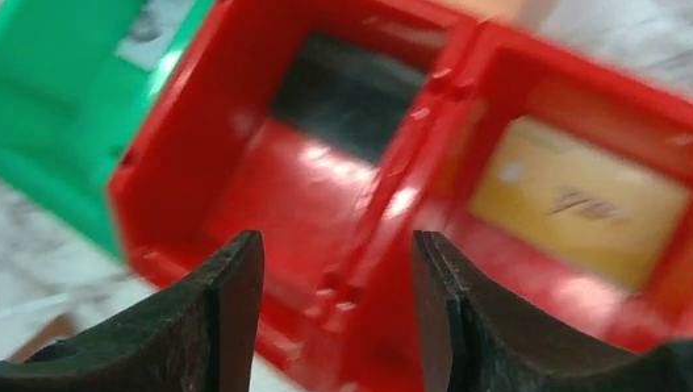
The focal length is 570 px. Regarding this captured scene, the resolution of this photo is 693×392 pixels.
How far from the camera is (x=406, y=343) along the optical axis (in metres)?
0.28

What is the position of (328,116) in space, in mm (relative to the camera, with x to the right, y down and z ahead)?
(-10, -44, 314)

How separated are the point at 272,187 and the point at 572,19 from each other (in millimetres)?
186

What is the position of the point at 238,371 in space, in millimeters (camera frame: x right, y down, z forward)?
(-22, 37, 122)

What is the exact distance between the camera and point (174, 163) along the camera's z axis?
282 millimetres

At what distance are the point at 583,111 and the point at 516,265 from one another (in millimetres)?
81

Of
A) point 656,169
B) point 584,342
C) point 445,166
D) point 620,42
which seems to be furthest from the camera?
point 620,42

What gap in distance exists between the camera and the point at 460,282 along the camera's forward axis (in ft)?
0.34

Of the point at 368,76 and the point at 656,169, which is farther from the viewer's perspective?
the point at 368,76

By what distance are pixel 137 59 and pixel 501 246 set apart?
9.84 inches

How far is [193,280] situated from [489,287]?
0.05m

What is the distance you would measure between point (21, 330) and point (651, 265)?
0.36 metres

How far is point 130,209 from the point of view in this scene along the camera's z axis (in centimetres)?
26.9

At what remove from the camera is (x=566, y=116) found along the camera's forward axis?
25.6 centimetres

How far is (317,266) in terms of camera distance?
30.6 cm

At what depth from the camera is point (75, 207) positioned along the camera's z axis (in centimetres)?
30.8

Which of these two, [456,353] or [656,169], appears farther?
[656,169]

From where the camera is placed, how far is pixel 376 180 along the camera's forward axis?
0.741 ft

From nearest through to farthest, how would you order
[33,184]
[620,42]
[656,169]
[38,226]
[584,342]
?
[584,342] < [656,169] < [620,42] < [33,184] < [38,226]

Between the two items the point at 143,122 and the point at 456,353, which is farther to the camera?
the point at 143,122

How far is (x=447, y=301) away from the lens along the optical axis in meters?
0.10

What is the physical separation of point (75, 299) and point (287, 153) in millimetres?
158

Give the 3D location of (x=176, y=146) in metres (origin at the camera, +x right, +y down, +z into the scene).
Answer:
(-0.082, -0.024, 0.276)
